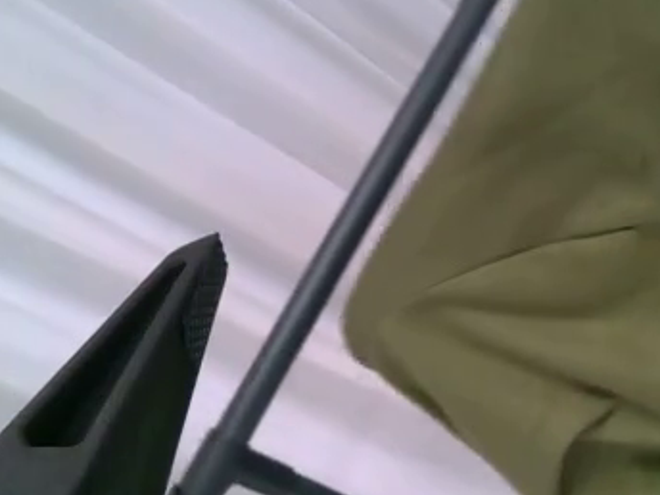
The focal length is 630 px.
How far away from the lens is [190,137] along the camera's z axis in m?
1.063

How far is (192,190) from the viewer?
106.5 cm

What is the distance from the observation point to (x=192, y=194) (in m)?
1.065

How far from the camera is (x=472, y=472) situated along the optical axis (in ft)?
3.998

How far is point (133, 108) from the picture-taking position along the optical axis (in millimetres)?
1041

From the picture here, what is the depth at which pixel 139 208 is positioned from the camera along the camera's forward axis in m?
1.044

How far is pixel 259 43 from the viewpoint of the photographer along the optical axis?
108.7 cm

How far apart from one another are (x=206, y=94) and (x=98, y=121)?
0.169 metres

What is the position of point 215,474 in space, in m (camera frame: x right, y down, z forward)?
(-0.074, 0.150, 0.419)

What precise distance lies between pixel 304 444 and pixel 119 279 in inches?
16.82

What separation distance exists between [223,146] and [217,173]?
46mm

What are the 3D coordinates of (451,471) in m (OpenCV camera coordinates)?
(0.241, 0.446, 1.211)

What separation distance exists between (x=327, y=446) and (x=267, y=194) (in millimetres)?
467

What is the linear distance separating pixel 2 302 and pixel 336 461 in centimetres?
60.6

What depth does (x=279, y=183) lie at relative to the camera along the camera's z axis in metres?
1.101

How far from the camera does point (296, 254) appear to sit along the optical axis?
1.105 metres

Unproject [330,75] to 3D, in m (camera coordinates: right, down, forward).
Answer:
(0.004, -0.301, 1.119)

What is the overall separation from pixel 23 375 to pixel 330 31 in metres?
0.744
